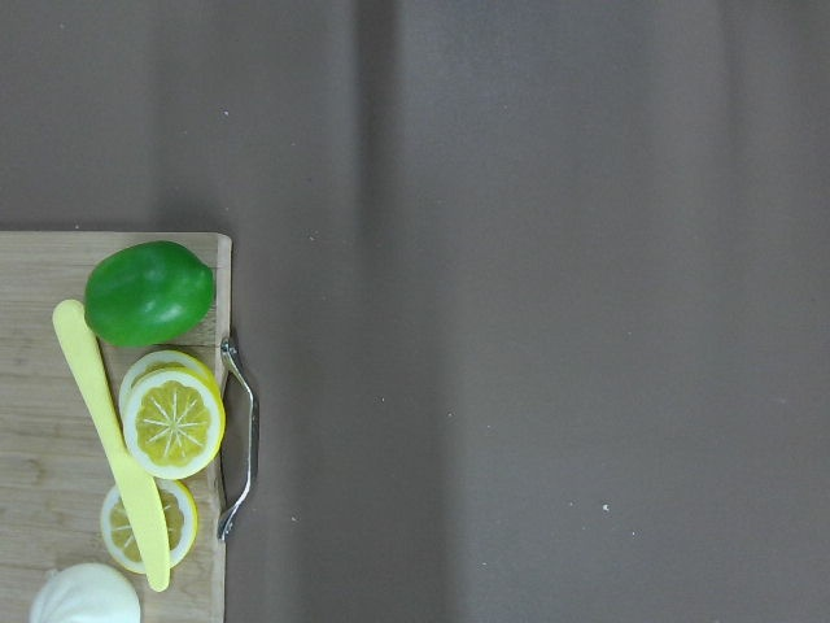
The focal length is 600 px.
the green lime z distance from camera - 298 mm
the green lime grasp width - 65 mm
